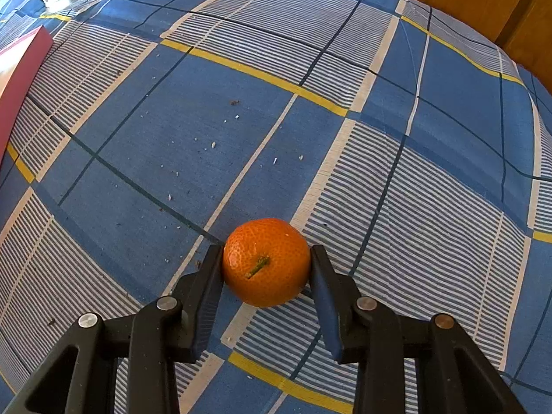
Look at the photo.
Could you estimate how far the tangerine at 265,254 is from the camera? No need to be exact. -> The tangerine at 265,254 sits about 10 centimetres away.
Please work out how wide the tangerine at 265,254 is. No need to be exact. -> That'd be about 4 centimetres.
